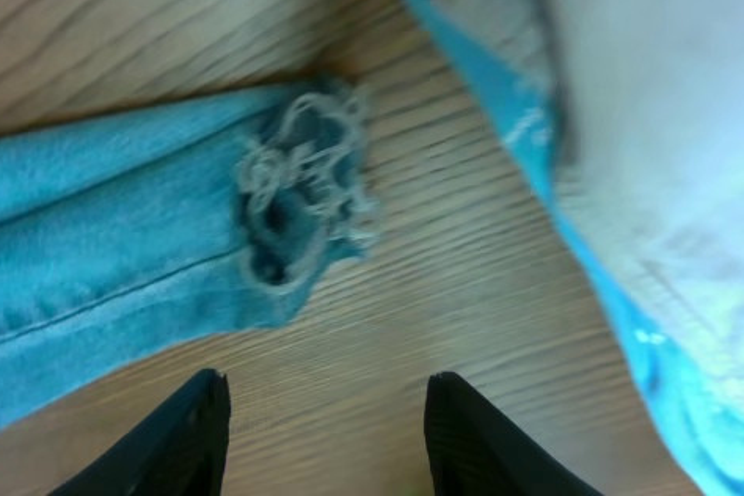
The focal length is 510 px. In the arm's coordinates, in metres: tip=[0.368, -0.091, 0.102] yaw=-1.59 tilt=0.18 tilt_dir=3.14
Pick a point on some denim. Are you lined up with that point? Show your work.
Denim: at (44, 251)
Where the gripper would land: (326, 148)
Gap right in the picture ~ -0.114 m
Gap up in the picture ~ -0.048 m
Picture right, in the arm's axes = (cos(yaw), sin(yaw)) = (cos(-1.59), sin(-1.59)) = (-0.019, -1.000)
Picture up, in the arm's axes = (-sin(yaw), cos(yaw)) = (1.000, -0.019)
Move = gap right * picture right + gap up * picture up = -0.114 * (-0.019, -1.000) + (-0.048) * (1.000, -0.019) = (-0.046, 0.115) m
New position = tip + move = (0.368, -0.091) + (-0.046, 0.115) = (0.322, 0.024) m
Distance to move = sqrt((-0.046)**2 + 0.115**2) = 0.124 m
Lined up (within 0.02 m)? 0.124 >= 0.02, so no
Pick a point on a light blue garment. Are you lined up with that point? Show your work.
Light blue garment: at (732, 459)
Where the gripper would land: (326, 148)
Gap right in the picture ~ 0.225 m
Gap up in the picture ~ -0.188 m
Picture right, in the arm's axes = (cos(yaw), sin(yaw)) = (cos(-1.59), sin(-1.59)) = (-0.019, -1.000)
Picture up, in the arm's axes = (-sin(yaw), cos(yaw)) = (1.000, -0.019)
Move = gap right * picture right + gap up * picture up = 0.225 * (-0.019, -1.000) + (-0.188) * (1.000, -0.019) = (-0.192, -0.221) m
New position = tip + move = (0.368, -0.091) + (-0.192, -0.221) = (0.176, -0.312) m
Distance to move = sqrt((-0.192)**2 + (-0.221)**2) = 0.293 m
Lined up (within 0.02 m)? 0.293 >= 0.02, so no
